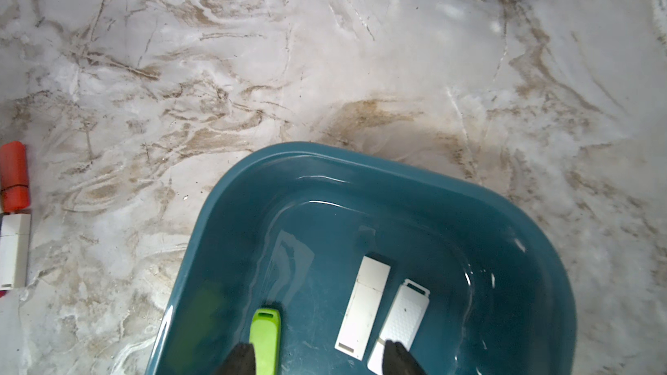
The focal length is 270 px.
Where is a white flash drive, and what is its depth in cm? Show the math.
Position in the image: (411, 301)
Edges: (384, 323), (414, 336)
Apparent size = √((414 − 384)² + (336 − 323)²) = 33 px
Real size ≈ 1.9 cm
Depth = focal length × real size / apparent size = 270 × 1.9 / 33 = 15.5 cm
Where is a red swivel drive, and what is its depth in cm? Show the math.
Position in the image: (12, 164)
Edges: (11, 142), (16, 211)
Apparent size = √((16 − 11)² + (211 − 142)²) = 69 px
Real size ≈ 5.7 cm
Depth = focal length × real size / apparent size = 270 × 5.7 / 69 = 22.3 cm
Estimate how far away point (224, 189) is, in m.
0.131
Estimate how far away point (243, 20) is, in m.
0.222
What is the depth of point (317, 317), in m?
0.177
